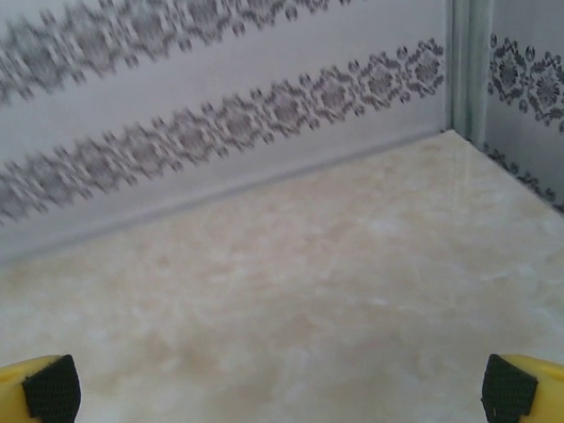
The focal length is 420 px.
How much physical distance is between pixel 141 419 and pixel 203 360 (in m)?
0.06

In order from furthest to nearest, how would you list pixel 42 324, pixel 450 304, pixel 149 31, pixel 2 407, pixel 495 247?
1. pixel 149 31
2. pixel 42 324
3. pixel 495 247
4. pixel 450 304
5. pixel 2 407

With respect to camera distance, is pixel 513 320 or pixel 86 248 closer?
pixel 513 320

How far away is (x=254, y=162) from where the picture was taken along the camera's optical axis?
53.7 centimetres

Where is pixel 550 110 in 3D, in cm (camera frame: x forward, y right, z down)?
(40.4, 25.9, -9.8)

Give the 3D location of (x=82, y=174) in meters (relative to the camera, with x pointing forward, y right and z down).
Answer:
(0.505, -0.242, -0.045)

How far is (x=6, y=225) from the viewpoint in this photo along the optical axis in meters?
0.52

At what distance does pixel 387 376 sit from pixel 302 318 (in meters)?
0.08

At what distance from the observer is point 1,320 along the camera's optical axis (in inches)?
16.81

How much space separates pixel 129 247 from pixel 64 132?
15.0cm

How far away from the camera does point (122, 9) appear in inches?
16.50

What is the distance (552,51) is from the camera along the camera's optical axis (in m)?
0.38

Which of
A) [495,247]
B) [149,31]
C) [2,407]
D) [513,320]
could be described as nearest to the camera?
[2,407]

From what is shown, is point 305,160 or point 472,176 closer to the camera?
point 472,176

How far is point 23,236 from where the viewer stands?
20.98 inches

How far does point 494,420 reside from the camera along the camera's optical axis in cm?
8.9

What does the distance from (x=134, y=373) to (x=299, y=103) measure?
1.122 feet

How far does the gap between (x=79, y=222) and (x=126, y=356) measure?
0.25m

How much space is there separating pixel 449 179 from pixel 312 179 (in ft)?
0.50

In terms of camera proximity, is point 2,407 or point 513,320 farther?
point 513,320

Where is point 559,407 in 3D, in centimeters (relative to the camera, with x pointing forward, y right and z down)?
(6.9, 4.6, 3.3)

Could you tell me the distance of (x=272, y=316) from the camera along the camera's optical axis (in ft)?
1.16

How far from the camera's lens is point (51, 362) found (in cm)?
8.4
